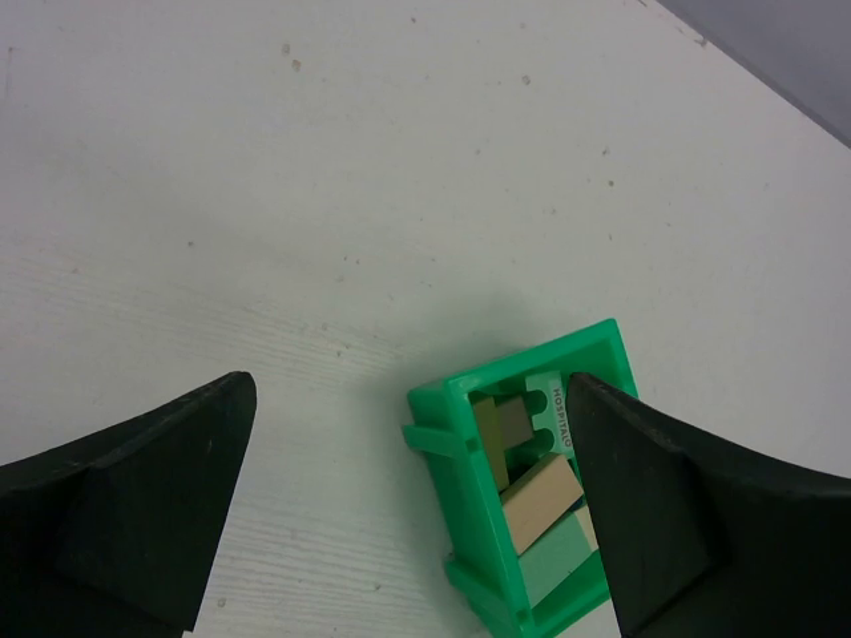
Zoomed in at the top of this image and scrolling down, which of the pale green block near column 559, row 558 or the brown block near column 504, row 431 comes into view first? The brown block
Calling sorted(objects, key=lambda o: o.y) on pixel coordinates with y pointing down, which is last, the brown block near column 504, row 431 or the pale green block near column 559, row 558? The pale green block
